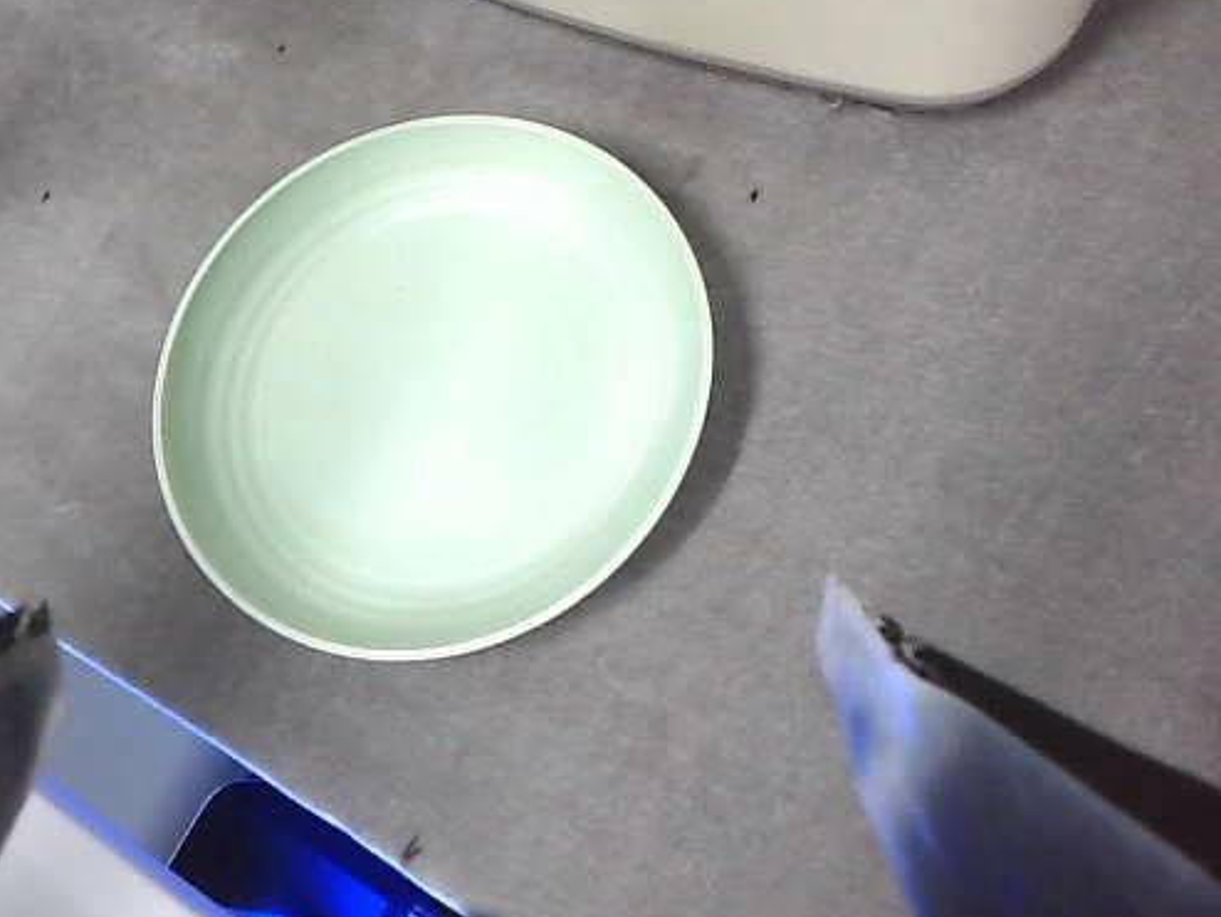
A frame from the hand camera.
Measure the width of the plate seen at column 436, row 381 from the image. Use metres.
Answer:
0.196 m.
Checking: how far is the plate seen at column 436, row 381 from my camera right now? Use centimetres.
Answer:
39.2 cm.
